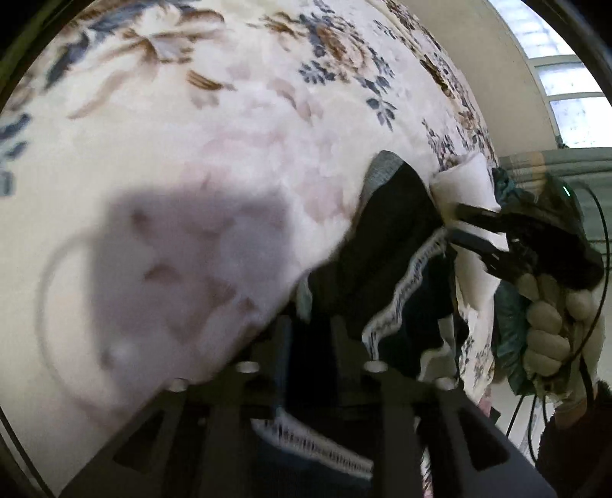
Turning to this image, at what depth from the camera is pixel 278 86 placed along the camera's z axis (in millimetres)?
133

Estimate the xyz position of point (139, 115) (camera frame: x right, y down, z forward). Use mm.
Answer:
(-89, -76, 81)

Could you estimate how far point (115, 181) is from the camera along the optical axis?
0.255ft

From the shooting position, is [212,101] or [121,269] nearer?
[121,269]

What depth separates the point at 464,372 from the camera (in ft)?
1.258

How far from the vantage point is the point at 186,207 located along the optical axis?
105mm

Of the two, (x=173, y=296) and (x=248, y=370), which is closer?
(x=248, y=370)

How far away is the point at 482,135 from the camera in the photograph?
566 mm

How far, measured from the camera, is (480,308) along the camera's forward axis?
12.97 inches

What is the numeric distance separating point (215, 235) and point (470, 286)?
1.230 ft

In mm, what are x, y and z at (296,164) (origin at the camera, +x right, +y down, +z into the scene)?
(-8, -63, 147)

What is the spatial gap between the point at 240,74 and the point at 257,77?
0.013 m

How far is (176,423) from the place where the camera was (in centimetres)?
4.6

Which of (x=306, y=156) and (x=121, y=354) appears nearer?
(x=121, y=354)

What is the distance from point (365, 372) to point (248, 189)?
0.359ft

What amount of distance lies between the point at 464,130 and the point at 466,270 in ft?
1.297

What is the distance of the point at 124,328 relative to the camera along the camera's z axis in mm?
83
